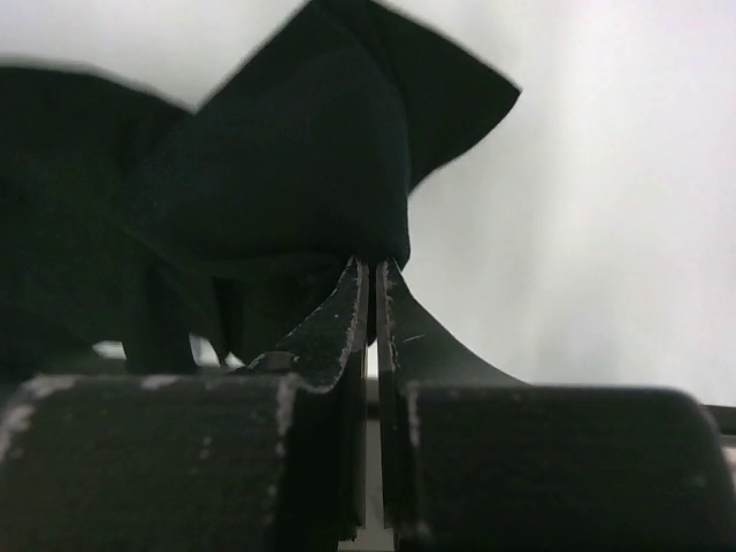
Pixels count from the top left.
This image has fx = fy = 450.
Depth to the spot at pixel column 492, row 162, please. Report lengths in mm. Around 350 mm
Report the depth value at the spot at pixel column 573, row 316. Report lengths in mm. Around 341 mm
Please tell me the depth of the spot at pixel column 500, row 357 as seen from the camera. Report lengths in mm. Around 346 mm
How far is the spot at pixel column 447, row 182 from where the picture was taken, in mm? Around 353 mm
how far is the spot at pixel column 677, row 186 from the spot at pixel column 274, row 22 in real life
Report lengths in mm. Around 358 mm
